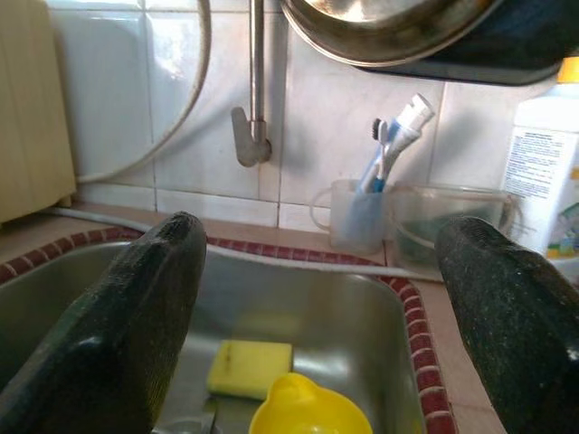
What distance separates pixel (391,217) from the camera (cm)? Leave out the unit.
39.0
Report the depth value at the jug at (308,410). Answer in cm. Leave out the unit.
34.1
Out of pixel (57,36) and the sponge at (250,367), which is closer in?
sponge at (250,367)
